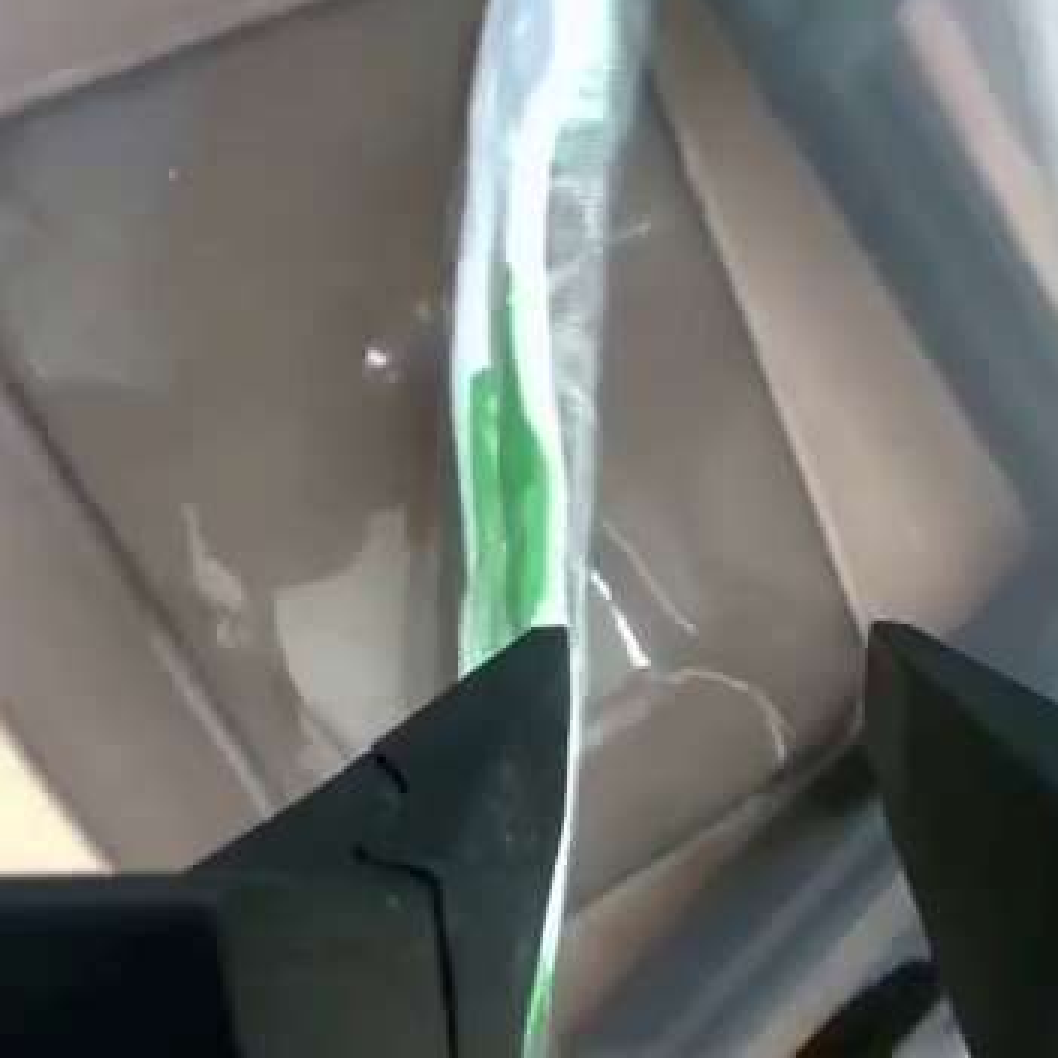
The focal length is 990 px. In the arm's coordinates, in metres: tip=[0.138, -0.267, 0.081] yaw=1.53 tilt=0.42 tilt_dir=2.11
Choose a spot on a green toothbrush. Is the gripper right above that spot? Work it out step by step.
Green toothbrush: at (516, 333)
Spot straight below the gripper: (579, 573)
Error right in the image ~ -0.010 m
Error up in the image ~ 0.040 m
Image right, in the arm's axes = (cos(yaw), sin(yaw)) = (cos(1.53), sin(1.53)) = (0.041, 0.999)
Image up, in the arm's axes = (-sin(yaw), cos(yaw)) = (-0.999, 0.041)
Move = error right * image right + error up * image up = -0.010 * (0.041, 0.999) + 0.040 * (-0.999, 0.041) = (-0.040, -0.008) m
Target = tip + move = (0.138, -0.267) + (-0.040, -0.008) = (0.098, -0.275) m
Length of the move = sqrt((-0.040)**2 + (-0.008)**2) = 0.041 m
Lined up (within 0.02 m)? 0.041 >= 0.02, so no
